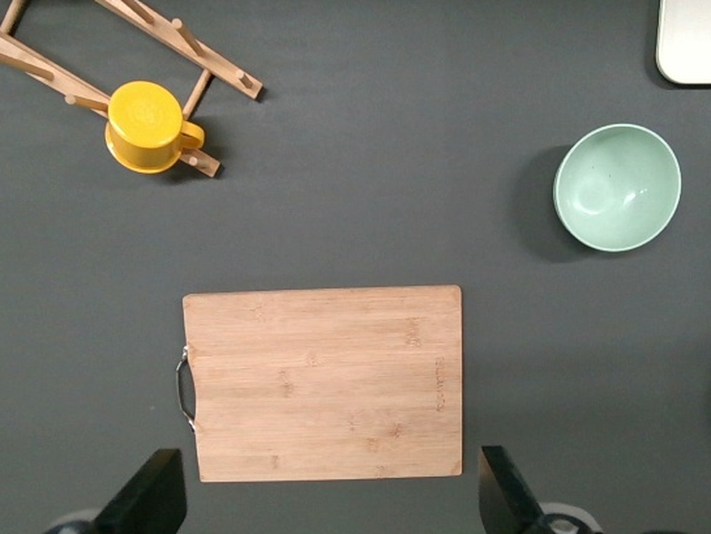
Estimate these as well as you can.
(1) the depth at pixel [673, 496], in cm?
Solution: 62.3
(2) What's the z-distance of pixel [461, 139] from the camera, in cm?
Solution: 59.1
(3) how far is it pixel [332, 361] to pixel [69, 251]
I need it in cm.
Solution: 34.5
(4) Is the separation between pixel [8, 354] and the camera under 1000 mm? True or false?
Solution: true
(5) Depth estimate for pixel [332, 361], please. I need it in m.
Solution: 0.610
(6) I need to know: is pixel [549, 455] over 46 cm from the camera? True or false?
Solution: true
